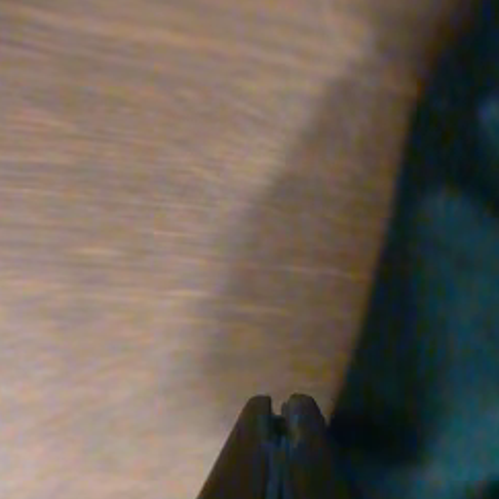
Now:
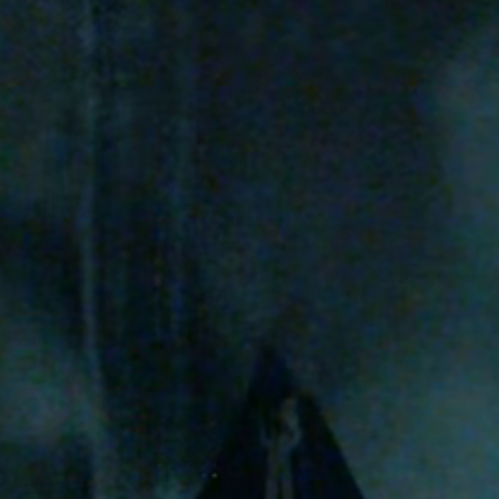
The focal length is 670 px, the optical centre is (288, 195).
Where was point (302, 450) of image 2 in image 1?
on the gripper
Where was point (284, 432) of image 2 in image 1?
on the gripper
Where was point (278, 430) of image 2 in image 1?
on the gripper
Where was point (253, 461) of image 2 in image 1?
on the gripper
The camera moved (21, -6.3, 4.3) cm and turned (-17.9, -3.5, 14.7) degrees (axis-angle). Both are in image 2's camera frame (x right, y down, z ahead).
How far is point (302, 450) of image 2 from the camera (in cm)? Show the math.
In image 1: it moves with the camera, so can't triangulate
Depth by eye ≈ 7.5 cm
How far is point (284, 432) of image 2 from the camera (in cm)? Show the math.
In image 1: it moves with the camera, so can't triangulate
Depth by eye ≈ 8.0 cm
